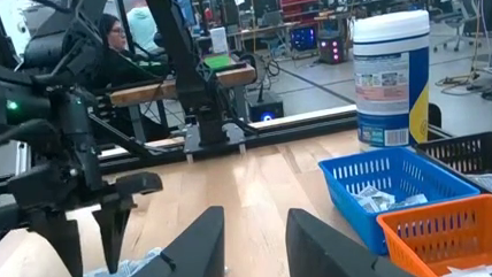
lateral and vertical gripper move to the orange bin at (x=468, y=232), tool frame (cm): 23.1 to the right, 12.9 down
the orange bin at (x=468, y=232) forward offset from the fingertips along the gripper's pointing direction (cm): 22.3
